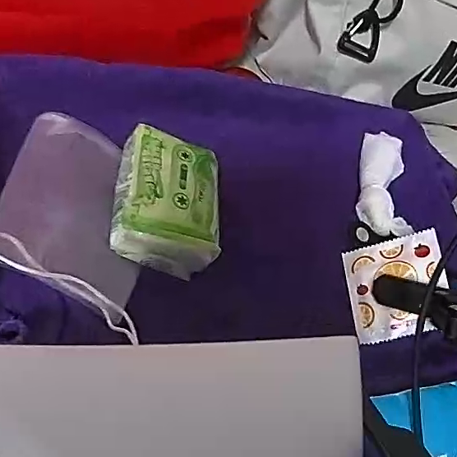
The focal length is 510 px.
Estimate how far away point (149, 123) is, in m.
0.32
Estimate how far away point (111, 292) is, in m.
0.25
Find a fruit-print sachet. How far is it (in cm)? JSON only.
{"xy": [384, 268], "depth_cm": 31.2}
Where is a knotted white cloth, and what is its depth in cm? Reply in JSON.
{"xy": [381, 182], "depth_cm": 33.7}
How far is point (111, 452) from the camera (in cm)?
9.1
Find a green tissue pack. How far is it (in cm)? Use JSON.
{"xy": [164, 199], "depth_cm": 25.7}
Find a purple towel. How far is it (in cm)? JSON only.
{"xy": [228, 167], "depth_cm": 32.4}
